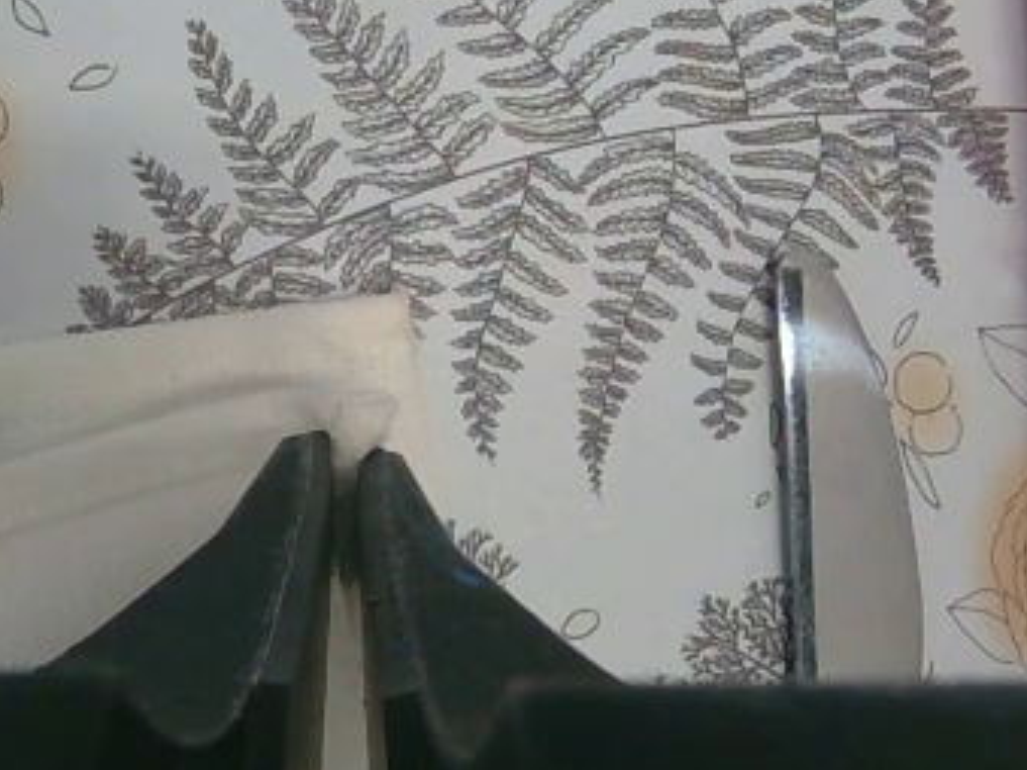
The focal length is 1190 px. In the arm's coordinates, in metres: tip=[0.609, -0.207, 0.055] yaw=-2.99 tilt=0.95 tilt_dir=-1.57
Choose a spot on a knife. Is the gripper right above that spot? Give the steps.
Knife: at (852, 586)
Spot straight below the gripper: (315, 467)
Gap right in the image ~ 0.088 m
Gap up in the image ~ -0.020 m
Image right, in the arm's axes = (cos(yaw), sin(yaw)) = (cos(-2.99), sin(-2.99)) = (-0.989, -0.151)
Image up, in the arm's axes = (-sin(yaw), cos(yaw)) = (0.151, -0.989)
Move = gap right * image right + gap up * image up = 0.088 * (-0.989, -0.151) + (-0.020) * (0.151, -0.989) = (-0.090, 0.006) m
Target = tip + move = (0.609, -0.207) + (-0.090, 0.006) = (0.519, -0.201) m
Length of the move = sqrt((-0.090)**2 + 0.006**2) = 0.090 m
Lined up (within 0.02 m)? 0.090 >= 0.02, so no
